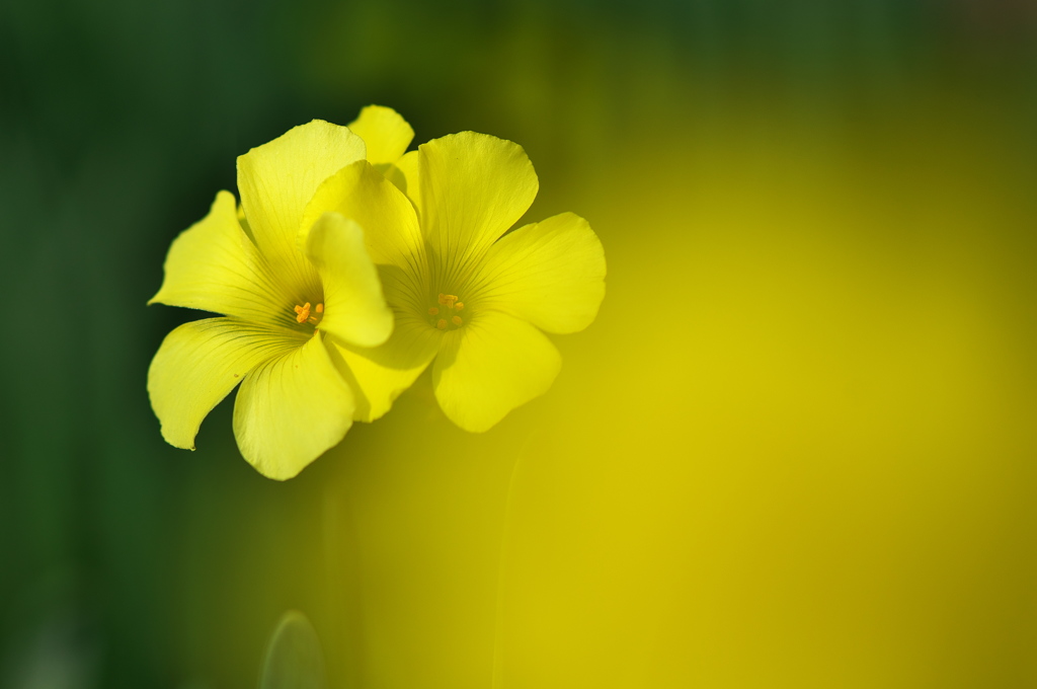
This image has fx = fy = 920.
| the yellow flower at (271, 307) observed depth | 100 millimeters |
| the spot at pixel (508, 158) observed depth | 93 millimeters |
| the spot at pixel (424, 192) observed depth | 91 millimeters |
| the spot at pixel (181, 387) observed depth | 95 millimeters |
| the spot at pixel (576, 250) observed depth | 92 millimeters |
